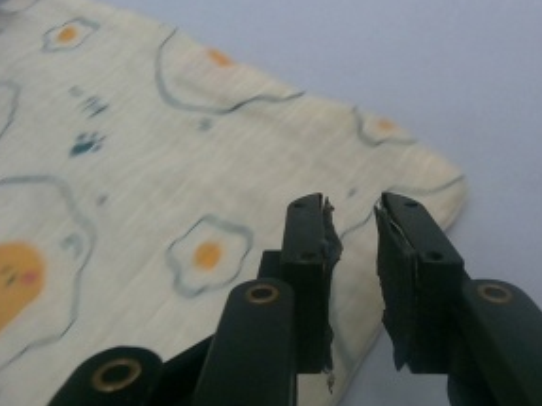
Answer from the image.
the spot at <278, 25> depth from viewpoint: 21 centimeters
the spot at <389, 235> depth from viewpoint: 9 centimeters
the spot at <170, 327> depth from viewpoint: 14 centimeters
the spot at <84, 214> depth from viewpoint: 17 centimeters
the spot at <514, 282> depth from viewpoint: 12 centimeters
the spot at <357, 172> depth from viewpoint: 15 centimeters
